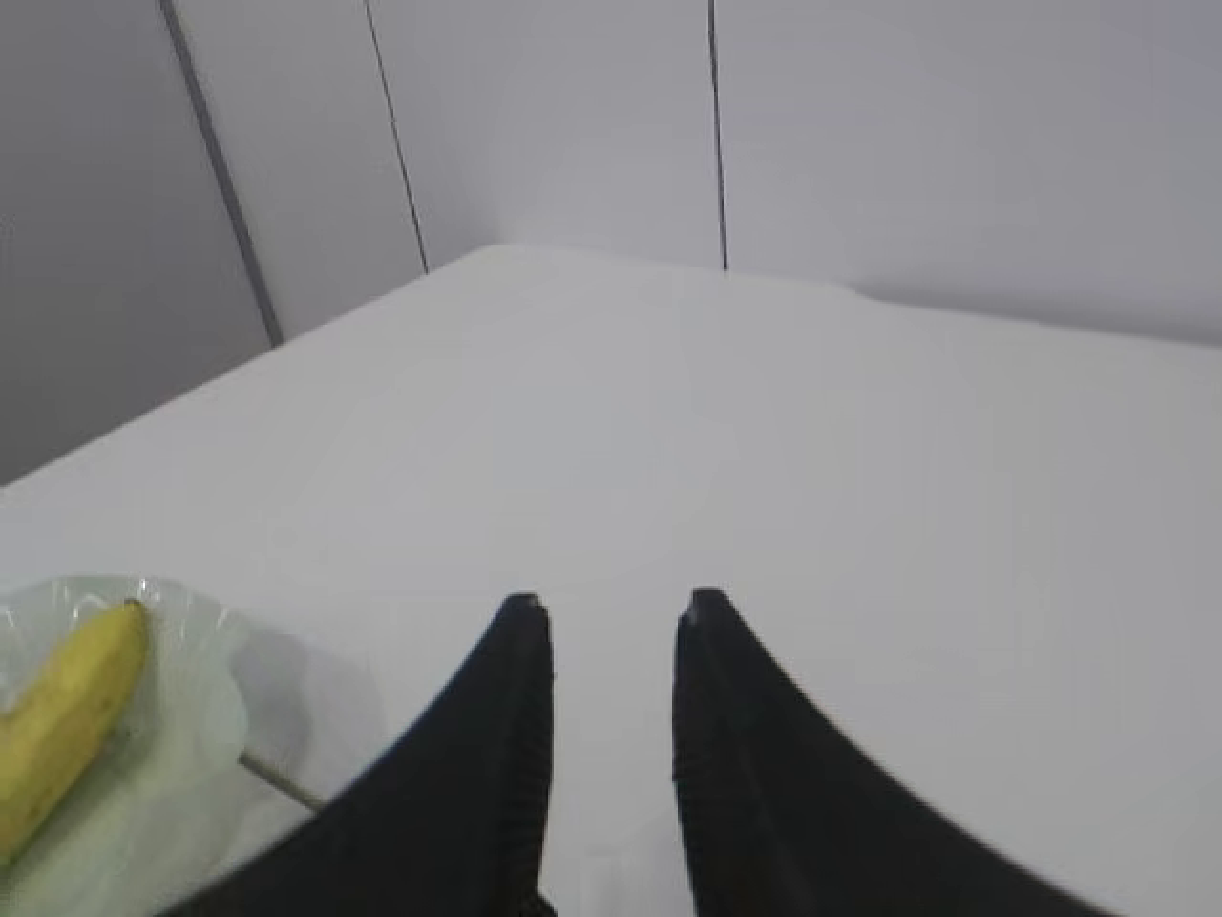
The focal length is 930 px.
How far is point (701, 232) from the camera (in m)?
0.903
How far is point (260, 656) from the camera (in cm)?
50.0
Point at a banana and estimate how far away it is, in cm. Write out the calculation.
Location: (67, 726)
Endpoints: (21, 697), (95, 755)
Size in pixels = √((95 - 21)² + (755 - 697)²) = 94 px
True size ≈ 4.1 cm
Distance = focal length × true size / size in pixels = 930 × 4.1 / 94 = 40.6 cm
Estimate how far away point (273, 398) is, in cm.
77.9
